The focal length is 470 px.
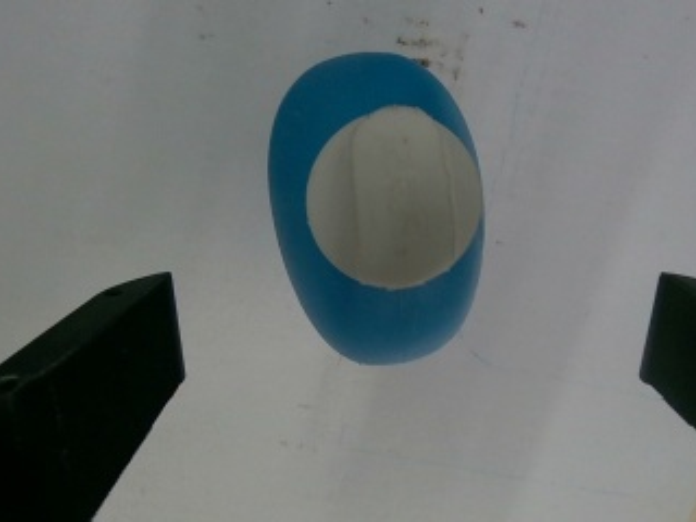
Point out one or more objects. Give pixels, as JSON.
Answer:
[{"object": "bottle", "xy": [381, 316]}]

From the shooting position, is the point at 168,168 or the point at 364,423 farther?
the point at 364,423

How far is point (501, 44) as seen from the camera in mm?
264

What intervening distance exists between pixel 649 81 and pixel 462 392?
218mm

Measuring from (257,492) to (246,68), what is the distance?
25.6cm

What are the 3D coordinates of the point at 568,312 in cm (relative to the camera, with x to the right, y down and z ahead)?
(13.9, 3.2, 29.1)

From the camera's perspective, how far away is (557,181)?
0.910 feet

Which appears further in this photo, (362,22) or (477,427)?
(477,427)

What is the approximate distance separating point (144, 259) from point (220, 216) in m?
0.050

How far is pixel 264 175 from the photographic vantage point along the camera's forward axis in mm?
270

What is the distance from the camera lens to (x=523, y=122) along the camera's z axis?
0.271 metres

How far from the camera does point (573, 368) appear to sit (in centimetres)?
29.7

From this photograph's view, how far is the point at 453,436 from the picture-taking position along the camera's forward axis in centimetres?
30.1

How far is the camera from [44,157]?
26.4 cm

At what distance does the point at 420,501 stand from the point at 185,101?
0.284 metres

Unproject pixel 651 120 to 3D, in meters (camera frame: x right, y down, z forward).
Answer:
(0.182, -0.084, 0.274)

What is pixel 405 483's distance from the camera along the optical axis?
0.999 feet
